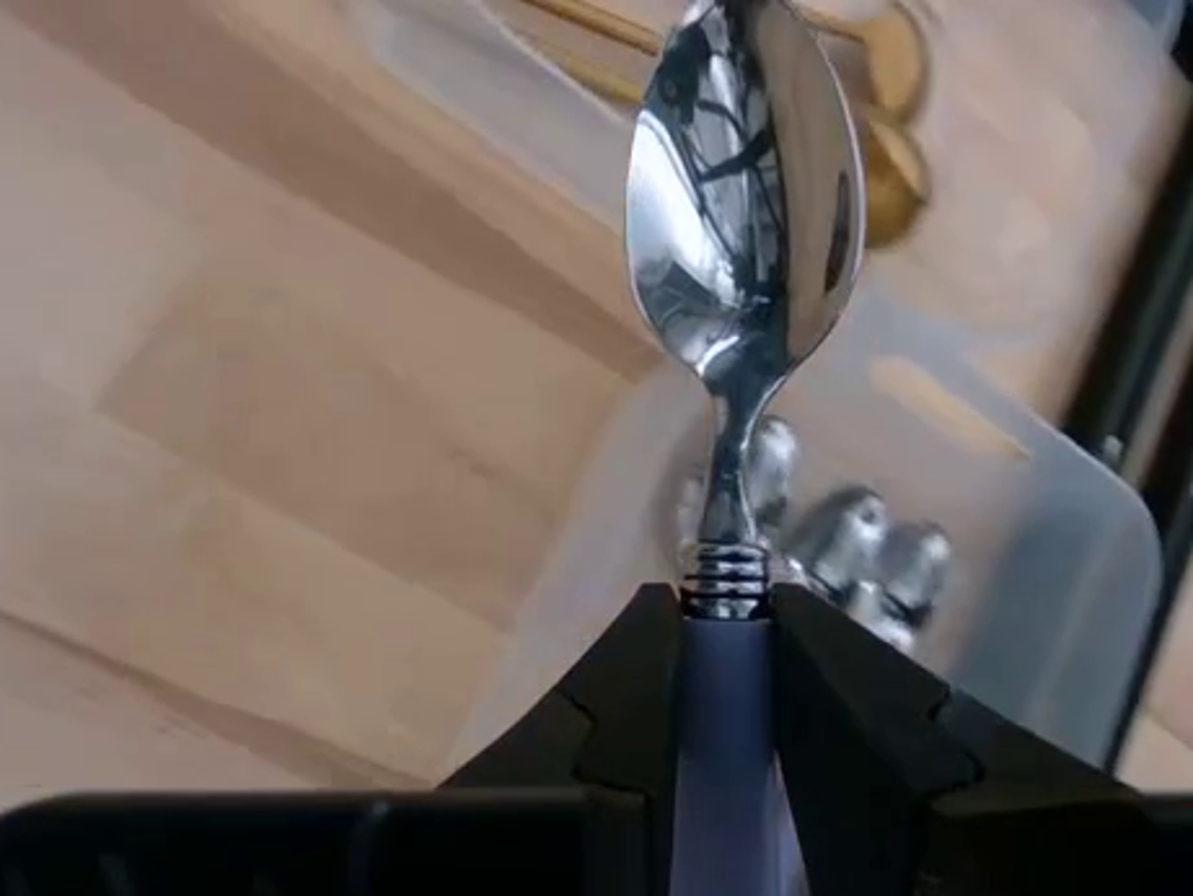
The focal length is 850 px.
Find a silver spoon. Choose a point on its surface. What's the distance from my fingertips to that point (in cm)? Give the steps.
Where the fingertips would meet: pixel (738, 614), depth ~ 10.9 cm
Silver spoon: pixel (746, 172), depth ~ 10.4 cm
Ahead = object depth - fingertip depth = 10.4 - 10.9 = -0.5 cm
Right of the fingertips ~ 0.1 cm
Down from the fingertips ~ -5.5 cm
Distance = sqrt(ahead**2 + right**2 + down**2) = sqrt((-0.5)**2 + 0.1**2 + (-5.5)**2) = 5.5 cm
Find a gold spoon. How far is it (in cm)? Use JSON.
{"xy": [901, 63], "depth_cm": 27.2}
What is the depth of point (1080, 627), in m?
0.311
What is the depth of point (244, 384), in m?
0.202
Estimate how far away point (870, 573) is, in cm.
26.5
